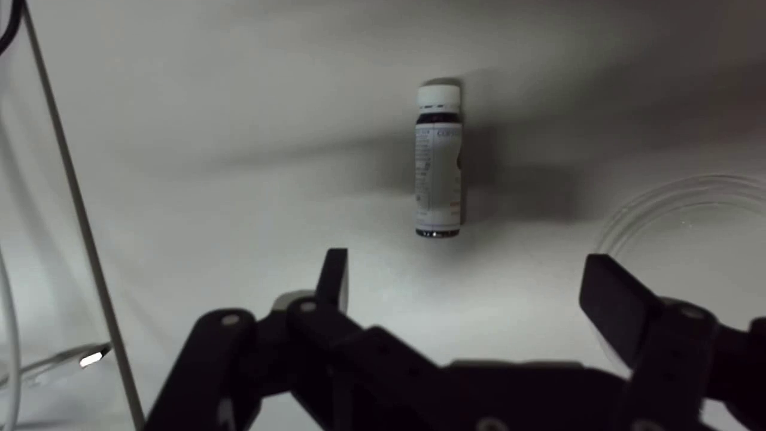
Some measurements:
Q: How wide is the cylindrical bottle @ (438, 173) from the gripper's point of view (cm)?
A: 2.5 centimeters or so.
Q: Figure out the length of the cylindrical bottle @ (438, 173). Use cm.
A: around 8.7 centimeters
